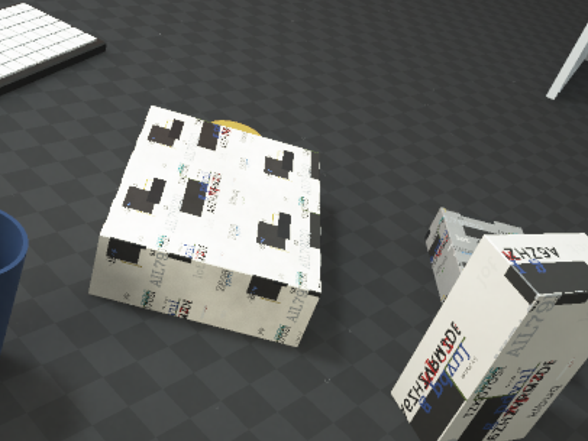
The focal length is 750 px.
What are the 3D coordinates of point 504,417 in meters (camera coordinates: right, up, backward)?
(0.156, -0.147, -0.561)

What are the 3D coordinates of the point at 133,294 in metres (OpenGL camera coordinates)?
(-0.125, -0.058, -0.575)

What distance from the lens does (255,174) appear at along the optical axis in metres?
0.681

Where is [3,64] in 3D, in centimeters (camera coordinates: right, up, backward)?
(-31.4, 16.9, -79.6)

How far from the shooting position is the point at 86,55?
0.889 meters

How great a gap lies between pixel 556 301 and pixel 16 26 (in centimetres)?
68.9

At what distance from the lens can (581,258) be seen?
521mm

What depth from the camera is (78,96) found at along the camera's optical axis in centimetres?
82.1

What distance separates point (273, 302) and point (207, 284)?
0.053m

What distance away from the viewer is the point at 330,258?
72.0cm

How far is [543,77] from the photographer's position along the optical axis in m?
1.374

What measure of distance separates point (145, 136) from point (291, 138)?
257 mm

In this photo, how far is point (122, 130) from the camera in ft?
2.591

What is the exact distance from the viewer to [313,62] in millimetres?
1105

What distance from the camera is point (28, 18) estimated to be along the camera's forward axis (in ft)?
2.953
